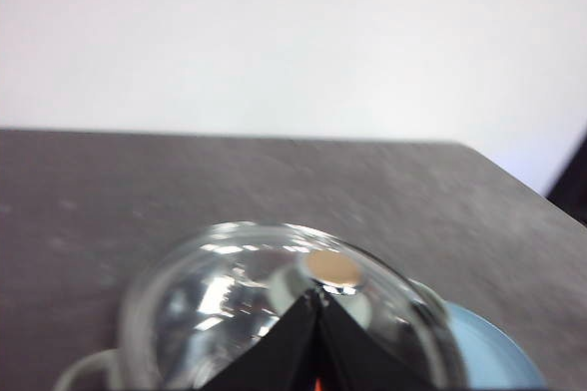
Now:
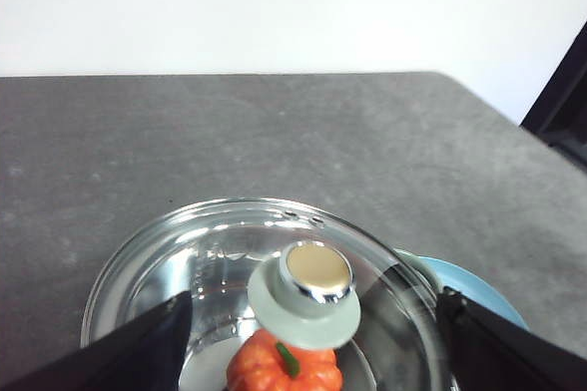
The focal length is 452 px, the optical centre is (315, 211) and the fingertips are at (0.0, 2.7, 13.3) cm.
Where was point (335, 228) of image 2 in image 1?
[350, 252]
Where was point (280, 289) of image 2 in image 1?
[298, 287]
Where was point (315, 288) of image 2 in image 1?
[330, 283]
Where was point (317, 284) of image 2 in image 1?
[332, 281]
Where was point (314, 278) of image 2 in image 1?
[330, 276]
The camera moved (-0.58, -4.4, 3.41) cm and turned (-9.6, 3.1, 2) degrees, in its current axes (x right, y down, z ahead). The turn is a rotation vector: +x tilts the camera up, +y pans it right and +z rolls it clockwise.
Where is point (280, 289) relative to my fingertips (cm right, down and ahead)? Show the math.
In image 1: (298, 287)
Lens distortion: small
With the camera's turn undone = (298, 287) rotated by (9.6, -3.1, -2) degrees = (275, 212)
Disparity in y = 212 - 289 = -77 px
Pixels from centre = 212 - 211 = 1 px
Depth = (focal length · move down - pixels from centre · move ahead) / disparity = (452 · (-4.4) - 1 · 3.41) / (-77) = (-1988.8 - 3.41) / (-77) = -1992.21 / (-77) = 25.9 cm
Right of the camera = (x - centre x) · depth / focal length = (280 - 315) · 25.9 / 452 = -2.0 cm
Down from the camera = (y - centre y) · depth / focal length = (289 - 211) · 25.9 / 452 = 4.5 cm
From the fingertips = (right, down, depth) - fingertips = (-2.0, 4.5, 25.9) - (0.0, 2.7, 13.3) = (-2.0, 1.8, 12.6) cm
If I closed now, would that point be between the fingertips? no
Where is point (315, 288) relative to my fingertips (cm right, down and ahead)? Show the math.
In image 1: (330, 283)
Lens distortion: small
With the camera's turn undone = (330, 283) rotated by (9.6, -3.1, -2) degrees = (307, 207)
Disparity in y = 207 - 288 = -81 px
Pixels from centre = 207 - 211 = -4 px
Depth = (focal length · move down - pixels from centre · move ahead) / disparity = (452 · (-4.4) - (-4) · 3.41) / (-81) = (-1988.8 - (-13.64)) / (-81) = -1975.16 / (-81) = 24.4 cm
Right of the camera = (x - centre x) · depth / focal length = (315 - 315) · 24.4 / 452 = 0.0 cm
Down from the camera = (y - centre y) · depth / focal length = (288 - 211) · 24.4 / 452 = 4.2 cm
From the fingertips = (right, down, depth) - fingertips = (0.0, 4.2, 24.4) - (0.0, 2.7, 13.3) = (0.0, 1.5, 11.1) cm
If I closed now, would that point be between the fingertips? no
